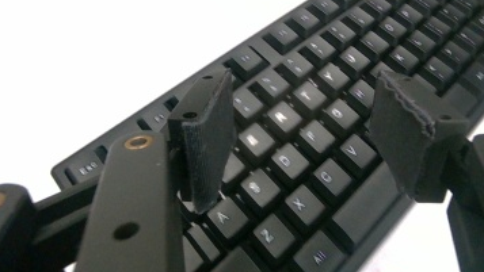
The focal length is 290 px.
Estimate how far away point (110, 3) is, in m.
0.208
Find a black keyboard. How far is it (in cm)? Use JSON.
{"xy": [445, 22], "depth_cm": 19.3}
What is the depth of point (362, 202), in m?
0.135
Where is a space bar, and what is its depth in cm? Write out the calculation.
Pixel: (358, 215)
Endpoints: (353, 195), (379, 219)
Size in pixels = √((379 - 353)² + (219 - 195)²) = 35 px
Real size ≈ 1.5 cm
Distance from the camera = focal length · real size / size in pixels = 290 · 1.5 / 35 = 12.4 cm
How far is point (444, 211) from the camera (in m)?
0.151
